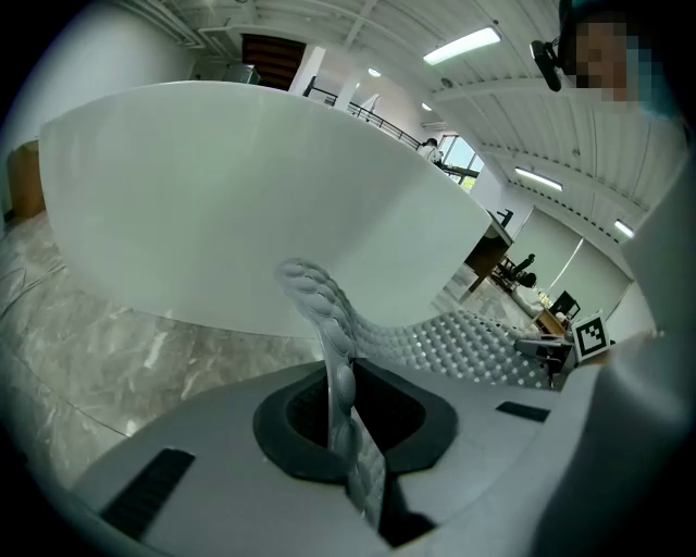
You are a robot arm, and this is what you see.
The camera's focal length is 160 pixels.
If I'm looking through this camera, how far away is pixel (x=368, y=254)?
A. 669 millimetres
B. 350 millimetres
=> B
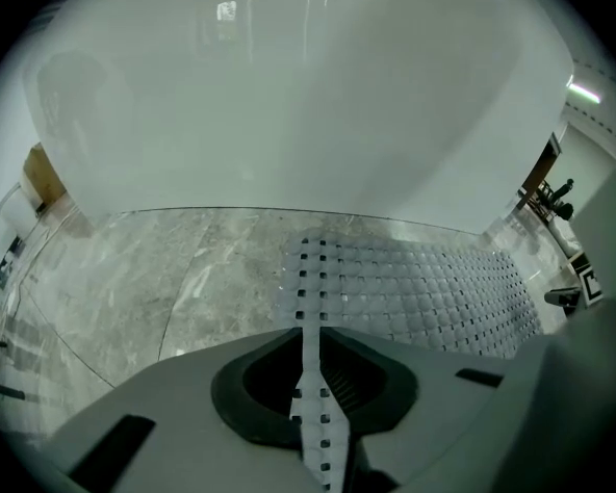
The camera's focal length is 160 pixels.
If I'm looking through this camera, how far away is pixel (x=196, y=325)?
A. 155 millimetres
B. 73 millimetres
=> A
